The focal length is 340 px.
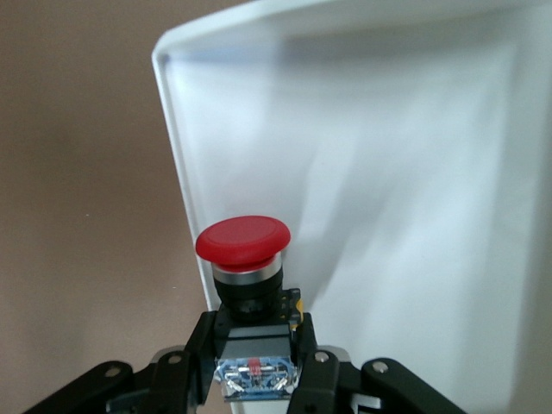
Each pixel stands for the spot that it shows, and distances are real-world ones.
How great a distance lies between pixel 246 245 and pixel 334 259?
0.426 ft

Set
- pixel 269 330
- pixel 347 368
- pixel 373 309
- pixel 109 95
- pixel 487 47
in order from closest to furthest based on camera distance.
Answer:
pixel 347 368
pixel 269 330
pixel 487 47
pixel 373 309
pixel 109 95

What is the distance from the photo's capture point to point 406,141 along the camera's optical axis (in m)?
0.22

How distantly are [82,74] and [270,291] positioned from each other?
0.25m

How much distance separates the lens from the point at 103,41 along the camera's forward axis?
268 millimetres

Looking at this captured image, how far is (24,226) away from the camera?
314mm

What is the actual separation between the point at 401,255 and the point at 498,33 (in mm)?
154

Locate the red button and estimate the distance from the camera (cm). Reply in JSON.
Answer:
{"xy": [243, 241], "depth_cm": 13.7}

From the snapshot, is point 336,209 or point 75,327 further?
point 75,327

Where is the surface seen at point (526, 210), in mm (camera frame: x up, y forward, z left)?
(-1, 232, -175)

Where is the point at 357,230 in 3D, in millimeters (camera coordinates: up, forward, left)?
(-16, 242, -58)

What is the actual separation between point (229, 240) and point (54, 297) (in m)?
0.30

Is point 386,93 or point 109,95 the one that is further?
point 109,95

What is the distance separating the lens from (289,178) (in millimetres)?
233

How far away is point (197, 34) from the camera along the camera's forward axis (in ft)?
0.71

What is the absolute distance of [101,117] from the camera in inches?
11.25

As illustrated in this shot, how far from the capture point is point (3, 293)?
33.6 cm

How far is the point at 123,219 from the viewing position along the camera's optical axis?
317 millimetres
